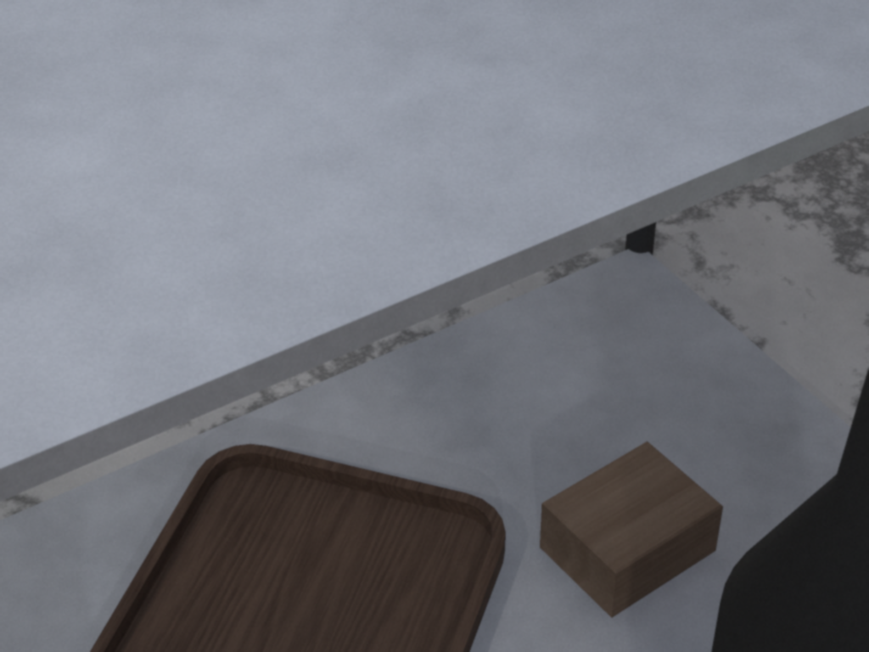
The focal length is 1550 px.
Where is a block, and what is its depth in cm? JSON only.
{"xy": [630, 528], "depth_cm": 63.2}
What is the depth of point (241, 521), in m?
0.674
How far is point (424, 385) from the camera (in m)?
0.739
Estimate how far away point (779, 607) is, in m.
0.392
